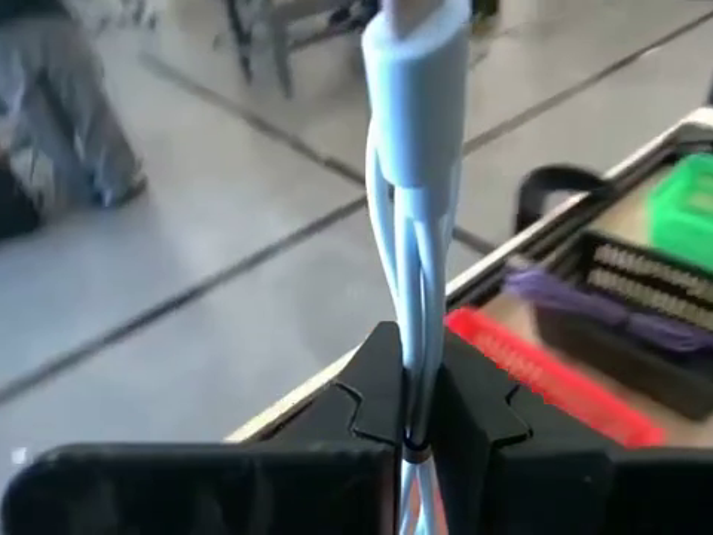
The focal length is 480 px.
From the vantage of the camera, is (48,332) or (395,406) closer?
(395,406)

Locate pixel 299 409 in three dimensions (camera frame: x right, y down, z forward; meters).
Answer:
(-0.043, 0.108, 0.364)

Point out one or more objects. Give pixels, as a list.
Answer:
- blue cable [413, 134]

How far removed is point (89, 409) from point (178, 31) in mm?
3762

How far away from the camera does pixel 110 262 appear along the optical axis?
2.046m

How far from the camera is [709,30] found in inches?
132.13

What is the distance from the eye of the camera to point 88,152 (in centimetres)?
227.4

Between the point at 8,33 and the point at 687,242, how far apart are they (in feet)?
7.850

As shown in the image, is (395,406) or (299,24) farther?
(299,24)

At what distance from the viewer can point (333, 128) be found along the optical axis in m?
2.857

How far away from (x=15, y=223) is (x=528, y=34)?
3.638m

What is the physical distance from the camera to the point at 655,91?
268.8 centimetres

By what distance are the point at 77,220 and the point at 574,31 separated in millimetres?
3611

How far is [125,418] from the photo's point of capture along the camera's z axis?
140.8 centimetres

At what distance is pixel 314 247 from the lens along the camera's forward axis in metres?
1.949

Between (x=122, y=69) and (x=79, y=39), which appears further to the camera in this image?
(x=122, y=69)

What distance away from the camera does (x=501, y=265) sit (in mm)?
450

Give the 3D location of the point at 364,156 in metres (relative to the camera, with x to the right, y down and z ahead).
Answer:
(0.044, -0.576, 2.517)
